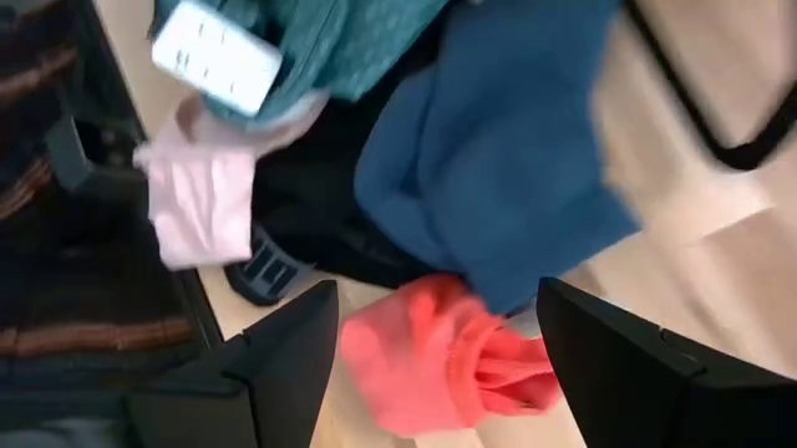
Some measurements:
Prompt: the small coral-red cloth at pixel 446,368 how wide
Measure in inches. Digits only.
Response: 3.6

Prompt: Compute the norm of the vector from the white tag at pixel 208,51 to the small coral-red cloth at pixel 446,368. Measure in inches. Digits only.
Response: 7.6

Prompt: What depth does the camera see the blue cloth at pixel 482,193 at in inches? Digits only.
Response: 7.1

